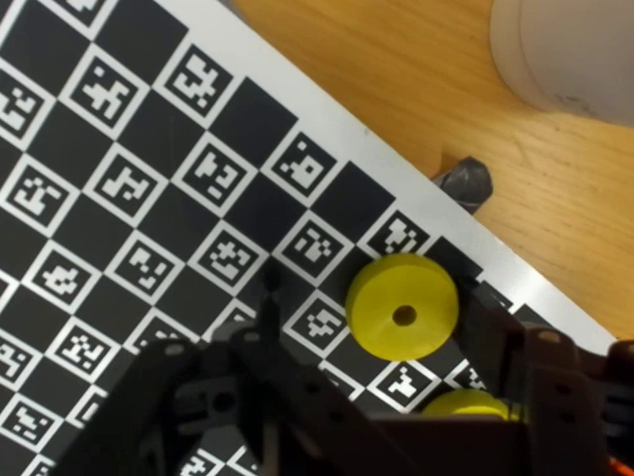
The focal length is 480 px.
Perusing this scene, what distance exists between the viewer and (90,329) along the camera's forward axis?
0.539 feet

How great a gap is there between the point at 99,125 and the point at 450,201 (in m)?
0.112

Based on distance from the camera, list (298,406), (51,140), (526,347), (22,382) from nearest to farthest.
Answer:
(298,406) → (526,347) → (51,140) → (22,382)

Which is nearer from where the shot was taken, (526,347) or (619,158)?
(526,347)

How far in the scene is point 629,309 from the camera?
0.201 m

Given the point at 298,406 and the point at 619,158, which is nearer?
the point at 298,406

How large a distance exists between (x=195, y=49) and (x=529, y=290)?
134mm

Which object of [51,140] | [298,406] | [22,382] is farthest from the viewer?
[22,382]

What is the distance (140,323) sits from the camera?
165 millimetres

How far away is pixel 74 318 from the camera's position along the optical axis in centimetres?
16.3

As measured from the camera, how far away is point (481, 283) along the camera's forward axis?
0.168 metres

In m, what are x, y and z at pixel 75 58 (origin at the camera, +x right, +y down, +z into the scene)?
(-0.070, -0.052, 0.137)

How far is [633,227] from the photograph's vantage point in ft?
0.628

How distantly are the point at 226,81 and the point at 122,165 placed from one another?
0.042 m

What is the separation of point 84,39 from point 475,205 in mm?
133

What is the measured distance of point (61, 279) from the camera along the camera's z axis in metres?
0.158

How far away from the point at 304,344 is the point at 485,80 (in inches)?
4.34

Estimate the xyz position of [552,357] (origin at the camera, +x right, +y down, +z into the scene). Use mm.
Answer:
(55, 28, 118)

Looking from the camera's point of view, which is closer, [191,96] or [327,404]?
[327,404]

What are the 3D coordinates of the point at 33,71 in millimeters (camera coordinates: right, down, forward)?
(-83, -49, 137)

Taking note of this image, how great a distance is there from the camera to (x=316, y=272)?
0.536 feet

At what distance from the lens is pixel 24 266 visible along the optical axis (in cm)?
15.6

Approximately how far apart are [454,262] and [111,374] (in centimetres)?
12.7
